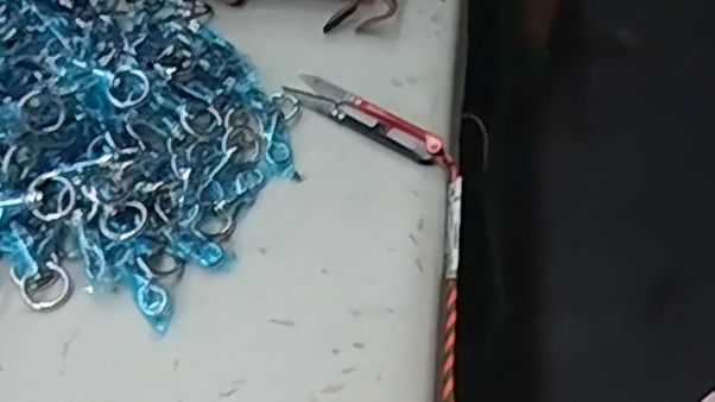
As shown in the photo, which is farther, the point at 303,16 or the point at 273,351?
the point at 303,16

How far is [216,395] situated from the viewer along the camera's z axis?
13.48 inches

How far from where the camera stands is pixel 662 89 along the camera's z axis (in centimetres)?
180.6

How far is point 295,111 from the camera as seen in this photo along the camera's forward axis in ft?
1.441

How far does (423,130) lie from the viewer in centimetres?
41.7

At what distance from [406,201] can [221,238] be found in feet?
0.318

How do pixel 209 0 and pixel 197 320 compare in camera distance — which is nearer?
pixel 197 320

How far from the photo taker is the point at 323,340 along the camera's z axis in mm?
357

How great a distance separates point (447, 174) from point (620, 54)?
128.5 cm

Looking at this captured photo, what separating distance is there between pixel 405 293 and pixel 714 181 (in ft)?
5.565

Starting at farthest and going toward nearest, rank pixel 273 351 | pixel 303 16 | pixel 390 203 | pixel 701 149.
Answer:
pixel 701 149
pixel 303 16
pixel 390 203
pixel 273 351

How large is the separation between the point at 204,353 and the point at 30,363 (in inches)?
3.20

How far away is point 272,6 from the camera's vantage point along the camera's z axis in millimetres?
491

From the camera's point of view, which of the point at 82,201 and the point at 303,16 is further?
the point at 303,16

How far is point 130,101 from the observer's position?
408 mm

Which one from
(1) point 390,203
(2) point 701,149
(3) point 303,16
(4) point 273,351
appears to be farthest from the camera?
(2) point 701,149

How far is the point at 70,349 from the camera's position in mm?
358

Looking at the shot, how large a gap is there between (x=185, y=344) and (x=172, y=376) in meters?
0.016

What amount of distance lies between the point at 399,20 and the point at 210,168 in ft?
0.539

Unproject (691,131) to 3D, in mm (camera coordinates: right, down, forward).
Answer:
(833, -173, 1903)

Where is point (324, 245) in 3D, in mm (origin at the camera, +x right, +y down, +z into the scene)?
(-17, 23, 387)

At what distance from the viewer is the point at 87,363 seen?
0.353 m

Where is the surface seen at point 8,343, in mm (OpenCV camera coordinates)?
(-165, 67, 361)
